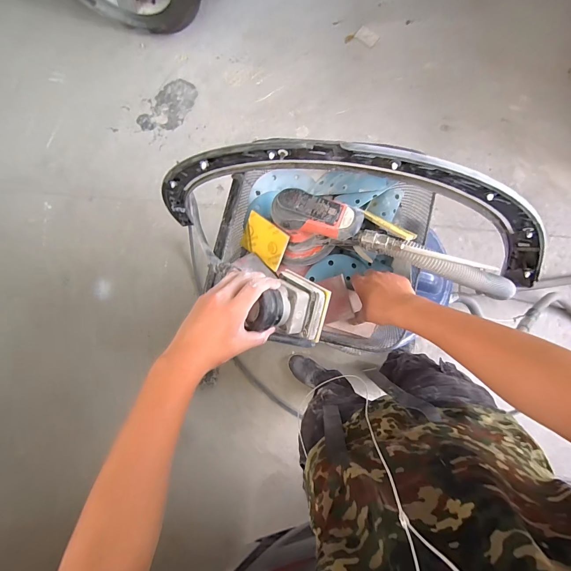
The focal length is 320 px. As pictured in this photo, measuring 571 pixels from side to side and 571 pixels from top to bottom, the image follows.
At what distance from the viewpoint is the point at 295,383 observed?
132.3cm

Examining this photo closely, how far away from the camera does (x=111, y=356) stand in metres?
1.425

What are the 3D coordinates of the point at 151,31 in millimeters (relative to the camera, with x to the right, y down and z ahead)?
(-602, -1146, 1454)

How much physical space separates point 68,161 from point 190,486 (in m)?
1.482

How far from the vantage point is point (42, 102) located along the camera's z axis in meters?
1.460

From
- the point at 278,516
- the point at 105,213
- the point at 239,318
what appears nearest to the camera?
the point at 239,318

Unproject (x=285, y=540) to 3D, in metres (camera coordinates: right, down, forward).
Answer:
(-0.001, 0.679, 0.858)

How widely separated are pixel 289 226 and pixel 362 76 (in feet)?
4.333

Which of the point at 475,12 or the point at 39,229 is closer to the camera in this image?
the point at 39,229

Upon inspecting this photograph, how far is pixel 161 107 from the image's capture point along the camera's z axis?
4.702 ft

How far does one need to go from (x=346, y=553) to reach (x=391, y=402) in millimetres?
270

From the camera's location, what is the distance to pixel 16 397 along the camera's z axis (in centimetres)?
136.7

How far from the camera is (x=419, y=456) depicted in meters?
0.379

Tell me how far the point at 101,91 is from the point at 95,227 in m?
0.639

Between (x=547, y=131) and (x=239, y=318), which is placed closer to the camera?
(x=239, y=318)

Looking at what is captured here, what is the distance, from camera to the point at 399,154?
46.9cm

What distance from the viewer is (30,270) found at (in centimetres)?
134.3

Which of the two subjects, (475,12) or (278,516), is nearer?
(278,516)

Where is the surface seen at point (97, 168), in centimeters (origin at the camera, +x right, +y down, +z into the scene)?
(-80.5, -49.9, 138.3)

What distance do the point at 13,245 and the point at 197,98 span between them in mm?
994

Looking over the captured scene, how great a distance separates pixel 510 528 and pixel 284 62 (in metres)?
1.696

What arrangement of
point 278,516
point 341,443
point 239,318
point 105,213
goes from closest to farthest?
point 239,318
point 341,443
point 278,516
point 105,213

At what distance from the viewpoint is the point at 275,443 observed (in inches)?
50.90
